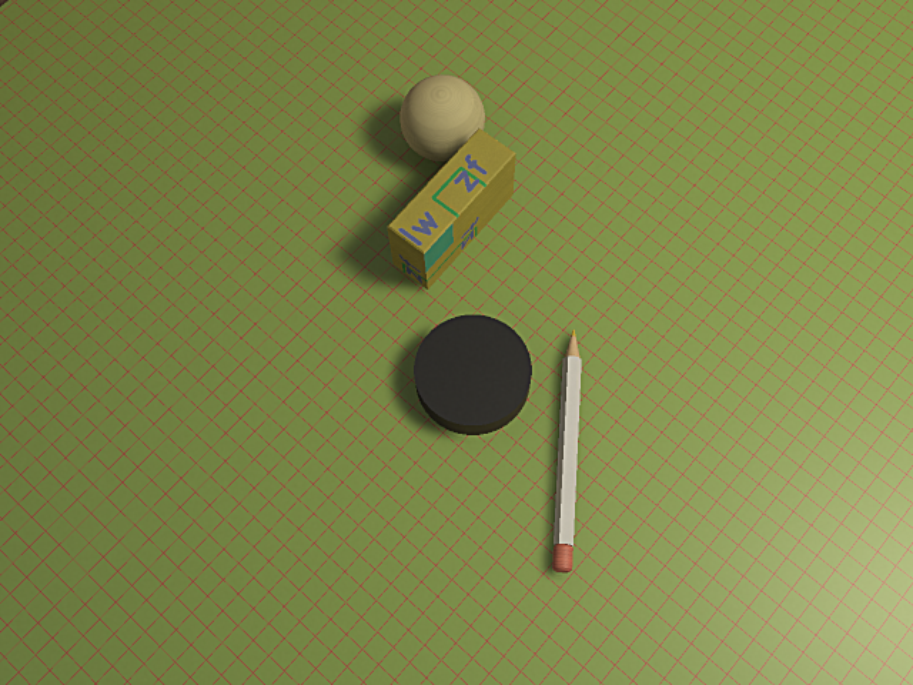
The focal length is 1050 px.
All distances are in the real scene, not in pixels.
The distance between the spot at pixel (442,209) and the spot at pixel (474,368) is 7.6 cm.
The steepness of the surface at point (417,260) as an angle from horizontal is 90 deg.
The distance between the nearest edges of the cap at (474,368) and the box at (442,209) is 2.4 cm.
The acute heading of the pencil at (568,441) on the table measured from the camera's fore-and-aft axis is 7 deg.
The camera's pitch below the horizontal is 69 deg.
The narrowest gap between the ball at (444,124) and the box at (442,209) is 0.5 cm.
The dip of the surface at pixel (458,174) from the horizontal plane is 0 deg.
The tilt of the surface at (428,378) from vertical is 90 deg.
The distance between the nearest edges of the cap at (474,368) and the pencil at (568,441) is 1.5 cm.
